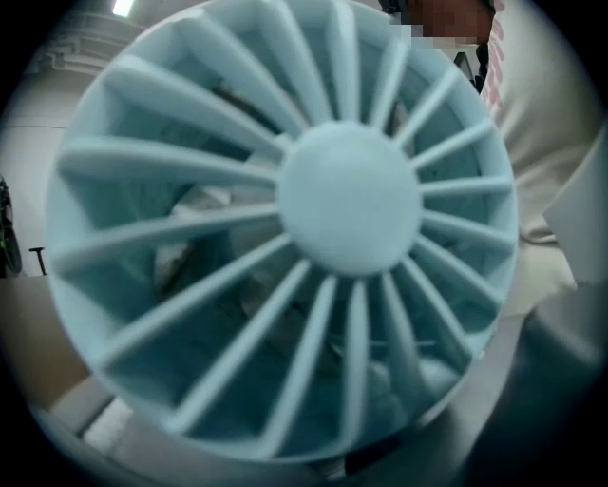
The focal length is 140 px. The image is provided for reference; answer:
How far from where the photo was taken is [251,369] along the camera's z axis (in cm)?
11.7
